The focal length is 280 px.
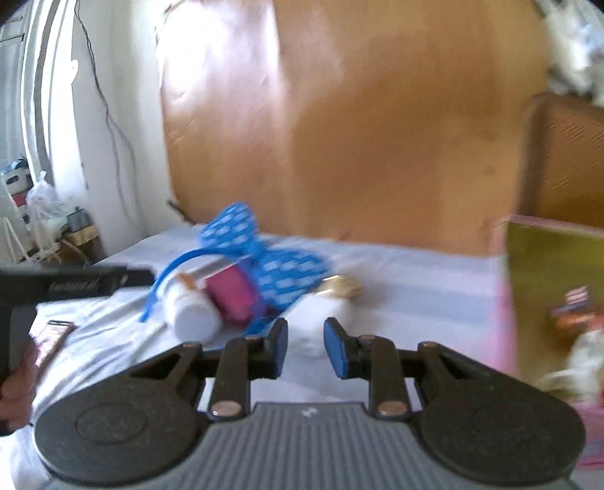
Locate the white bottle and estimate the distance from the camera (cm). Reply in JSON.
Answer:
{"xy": [191, 309], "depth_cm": 24.6}

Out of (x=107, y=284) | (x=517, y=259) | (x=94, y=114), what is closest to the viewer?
(x=107, y=284)

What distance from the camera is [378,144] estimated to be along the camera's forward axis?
0.38 metres

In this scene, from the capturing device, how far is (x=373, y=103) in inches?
13.58

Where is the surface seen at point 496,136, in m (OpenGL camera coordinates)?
(0.258, 0.172, -0.298)

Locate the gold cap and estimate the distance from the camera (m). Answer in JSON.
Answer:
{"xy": [340, 287], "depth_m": 0.289}

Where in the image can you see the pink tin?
(502, 302)

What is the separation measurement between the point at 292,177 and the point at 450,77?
0.978ft

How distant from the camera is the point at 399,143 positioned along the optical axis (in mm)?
363

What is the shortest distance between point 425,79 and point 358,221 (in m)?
0.25

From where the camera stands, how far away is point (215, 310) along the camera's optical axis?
0.27m

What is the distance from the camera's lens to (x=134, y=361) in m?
0.24

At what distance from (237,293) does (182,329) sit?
0.07 meters

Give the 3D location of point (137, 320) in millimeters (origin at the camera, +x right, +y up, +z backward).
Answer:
(-219, -77, -307)

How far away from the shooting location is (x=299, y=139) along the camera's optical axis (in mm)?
419

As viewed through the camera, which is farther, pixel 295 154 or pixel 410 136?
pixel 295 154

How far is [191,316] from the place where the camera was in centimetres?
24.8

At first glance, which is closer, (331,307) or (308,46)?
(331,307)

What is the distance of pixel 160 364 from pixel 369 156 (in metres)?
0.39

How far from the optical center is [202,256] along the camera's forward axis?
0.47m
